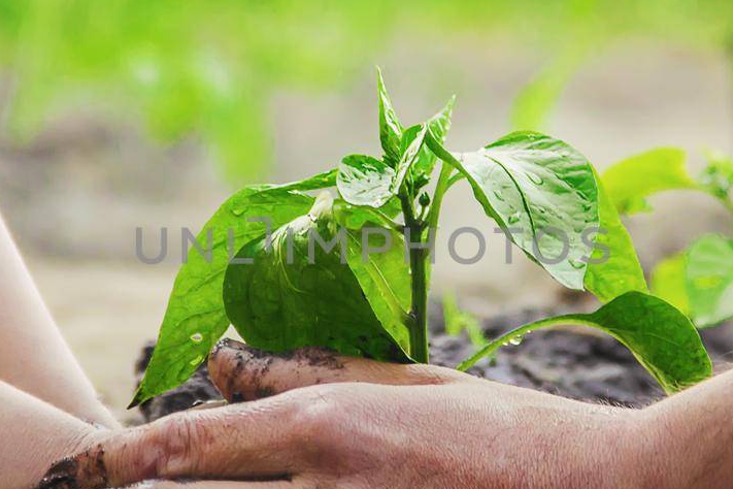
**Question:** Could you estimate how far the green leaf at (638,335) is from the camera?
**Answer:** Estimated at 26.9 inches.

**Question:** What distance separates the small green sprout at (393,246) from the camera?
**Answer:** Roughly 27.2 inches from the viewpoint.

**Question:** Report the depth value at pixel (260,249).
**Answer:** Depth: 26.5 inches.

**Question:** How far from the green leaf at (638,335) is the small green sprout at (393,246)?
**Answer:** Close to 3.2 inches.

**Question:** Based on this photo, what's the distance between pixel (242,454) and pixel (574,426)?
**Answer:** Best guess: 3.8 inches.

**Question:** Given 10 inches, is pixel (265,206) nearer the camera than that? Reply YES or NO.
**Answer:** NO

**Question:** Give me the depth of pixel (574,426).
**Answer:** It's 25.6 inches away.

